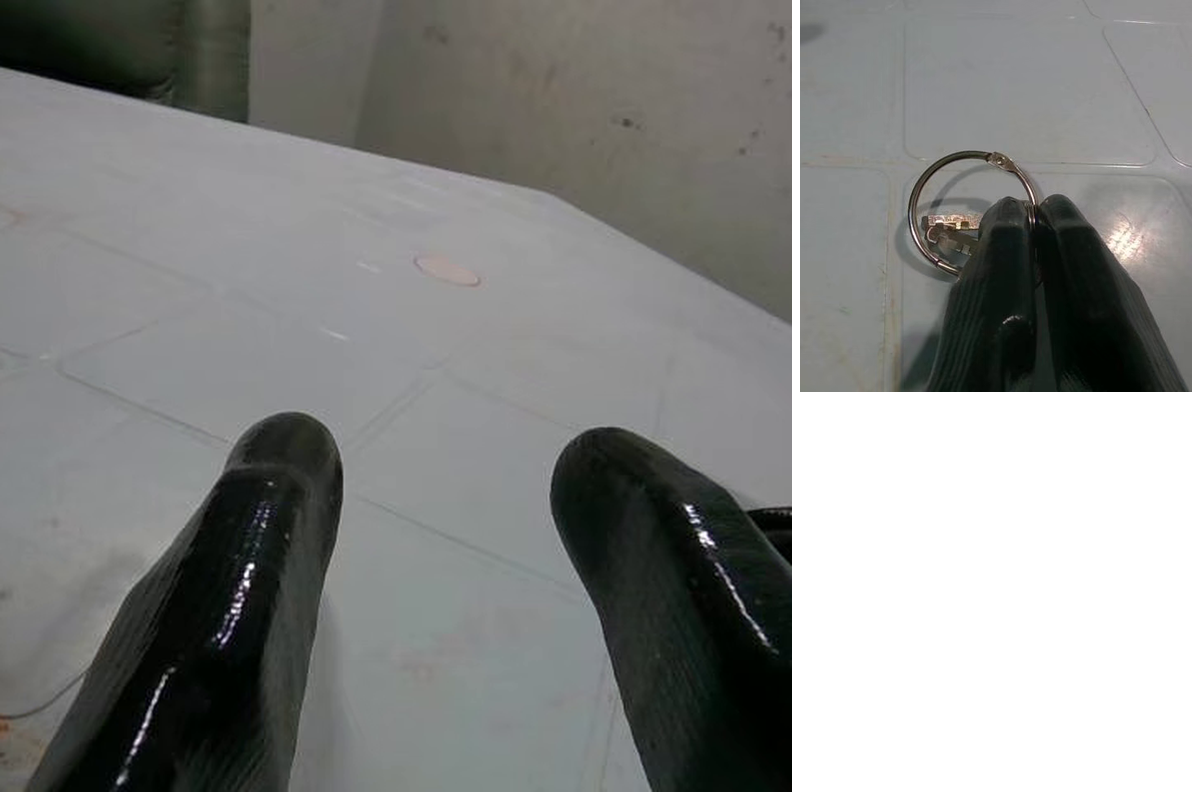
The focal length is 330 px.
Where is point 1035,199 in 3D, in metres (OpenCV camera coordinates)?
(0.015, 0.001, 0.125)

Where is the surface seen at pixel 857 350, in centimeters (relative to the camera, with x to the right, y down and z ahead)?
(-3.6, 4.1, 8.8)

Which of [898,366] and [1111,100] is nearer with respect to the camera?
[898,366]

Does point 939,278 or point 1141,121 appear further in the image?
point 1141,121

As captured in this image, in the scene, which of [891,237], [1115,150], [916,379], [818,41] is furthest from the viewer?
[818,41]

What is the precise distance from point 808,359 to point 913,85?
0.111 metres

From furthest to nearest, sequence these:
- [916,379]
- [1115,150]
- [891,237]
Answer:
[1115,150], [891,237], [916,379]

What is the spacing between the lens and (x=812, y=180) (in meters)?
0.119

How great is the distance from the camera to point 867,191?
4.57 inches

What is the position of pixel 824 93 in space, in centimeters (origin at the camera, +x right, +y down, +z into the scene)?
(-7.4, -4.5, 14.6)

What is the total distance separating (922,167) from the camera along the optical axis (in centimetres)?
12.3

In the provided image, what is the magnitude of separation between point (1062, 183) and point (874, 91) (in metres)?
0.092

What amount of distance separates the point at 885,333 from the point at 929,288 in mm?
16

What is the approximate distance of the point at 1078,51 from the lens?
0.559ft

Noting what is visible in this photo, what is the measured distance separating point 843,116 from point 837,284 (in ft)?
0.239

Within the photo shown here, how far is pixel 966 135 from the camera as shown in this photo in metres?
0.130

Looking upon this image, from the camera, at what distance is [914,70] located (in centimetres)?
15.6

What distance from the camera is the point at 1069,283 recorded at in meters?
0.064

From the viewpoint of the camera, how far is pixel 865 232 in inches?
4.22

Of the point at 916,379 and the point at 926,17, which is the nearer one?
the point at 916,379

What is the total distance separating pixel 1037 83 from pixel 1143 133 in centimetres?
5.3

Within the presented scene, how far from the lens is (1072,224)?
0.078 metres

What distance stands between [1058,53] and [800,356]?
16.3 centimetres
